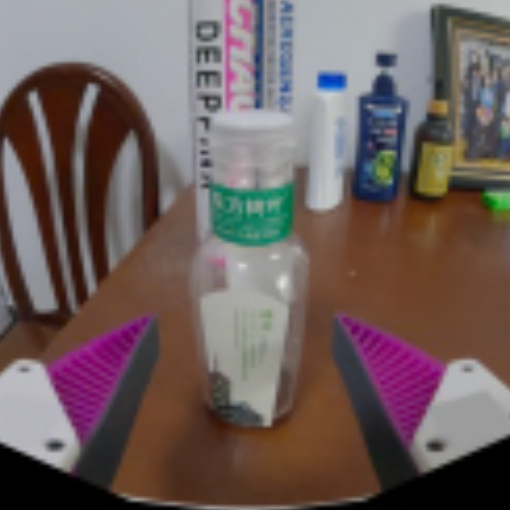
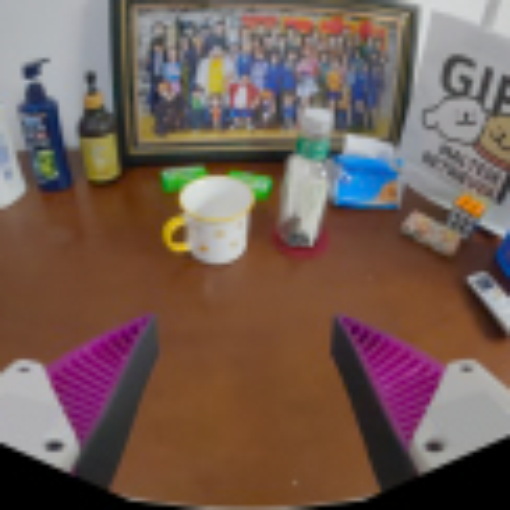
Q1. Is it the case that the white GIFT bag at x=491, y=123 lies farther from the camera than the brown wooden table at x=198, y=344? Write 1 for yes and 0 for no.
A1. 1

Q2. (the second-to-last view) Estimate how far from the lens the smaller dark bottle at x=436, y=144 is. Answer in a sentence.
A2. In camera coordinates, the smaller dark bottle at x=436, y=144 has a depth of 51.1 centimeters.

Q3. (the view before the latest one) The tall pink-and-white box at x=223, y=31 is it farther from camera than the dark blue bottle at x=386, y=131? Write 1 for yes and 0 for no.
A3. 0

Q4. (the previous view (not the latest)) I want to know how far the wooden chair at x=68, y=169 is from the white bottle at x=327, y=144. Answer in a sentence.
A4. The distance of the wooden chair at x=68, y=169 from the white bottle at x=327, y=144 is about 49.2 centimeters.

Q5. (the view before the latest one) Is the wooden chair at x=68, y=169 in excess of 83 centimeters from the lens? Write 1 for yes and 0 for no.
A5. 0

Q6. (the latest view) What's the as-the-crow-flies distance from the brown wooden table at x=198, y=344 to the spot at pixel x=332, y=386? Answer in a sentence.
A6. Going straight from the brown wooden table at x=198, y=344 to the spot at pixel x=332, y=386 covers 15.9 centimeters.

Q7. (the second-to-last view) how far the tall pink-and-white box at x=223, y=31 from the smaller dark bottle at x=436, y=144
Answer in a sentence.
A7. The tall pink-and-white box at x=223, y=31 and the smaller dark bottle at x=436, y=144 sit about 39.3 centimeters from each other.

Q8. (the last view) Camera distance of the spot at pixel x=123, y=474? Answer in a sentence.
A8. The distance from the camera to the spot at pixel x=123, y=474 is 29.4 centimeters.

